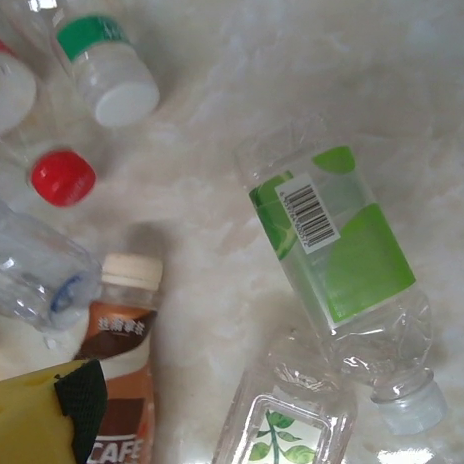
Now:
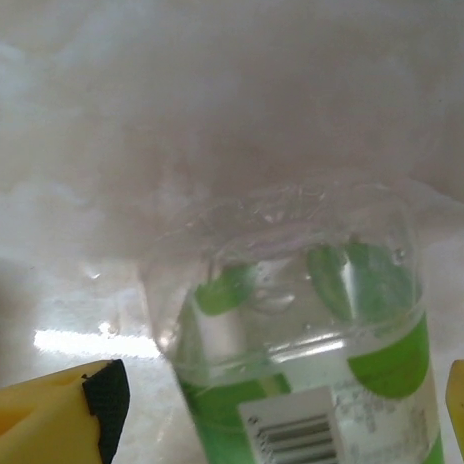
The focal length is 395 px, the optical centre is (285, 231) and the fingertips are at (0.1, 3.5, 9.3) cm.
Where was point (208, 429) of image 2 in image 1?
[265, 207]
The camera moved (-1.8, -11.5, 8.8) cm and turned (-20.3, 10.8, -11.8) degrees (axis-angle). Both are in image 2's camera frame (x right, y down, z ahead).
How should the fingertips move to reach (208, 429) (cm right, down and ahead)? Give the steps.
Match in image 1: (265, 207)
Lens distortion: small
With the camera's turn undone = (265, 207) rotated by (20.3, -10.8, 11.8) degrees = (205, 42)
Shift in y = 42 - 429 = -387 px
Pixels from centre = 42 - 231 = -189 px
Depth = (focal length · move down - pixels from centre · move ahead) / shift = (395 · (-11.5) - (-189) · 8.8) / (-387) = (-4542.5 - (-1663.2)) / (-387) = -2879.3 / (-387) = 7.4 cm
Right of the camera = (x - centre x) · depth / focal length = (208 - 285) · 7.4 / 395 = -1.4 cm
Down from the camera = (y - centre y) · depth / focal length = (429 - 231) · 7.4 / 395 = 3.7 cm
From the fingertips = (right, down, depth) - fingertips = (-1.4, 3.7, 7.4) - (0.1, 3.5, 9.3) = (-1.5, 0.2, -1.9) cm
If I closed now, would that point be between the fingertips? yes
